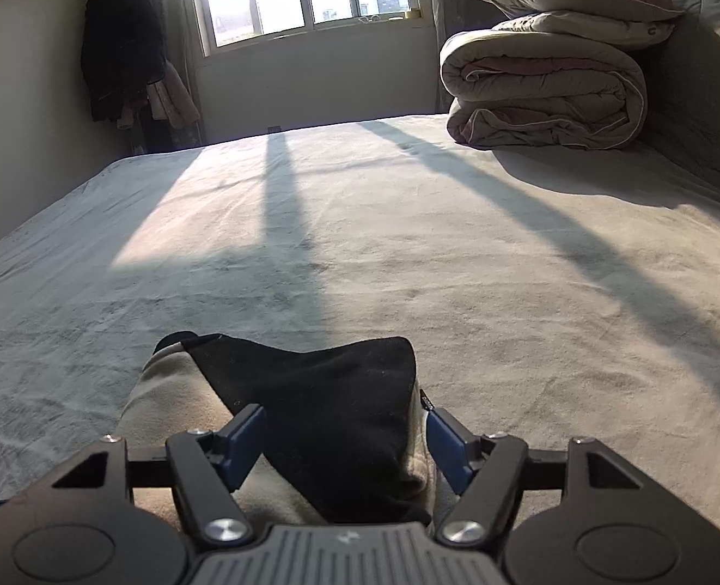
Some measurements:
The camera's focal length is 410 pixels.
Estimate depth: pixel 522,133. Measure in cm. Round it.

81

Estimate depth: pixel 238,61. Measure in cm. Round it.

218

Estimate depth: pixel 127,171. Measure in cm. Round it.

133

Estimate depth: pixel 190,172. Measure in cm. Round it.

105

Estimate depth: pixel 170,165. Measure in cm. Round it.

125

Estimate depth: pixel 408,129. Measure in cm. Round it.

110

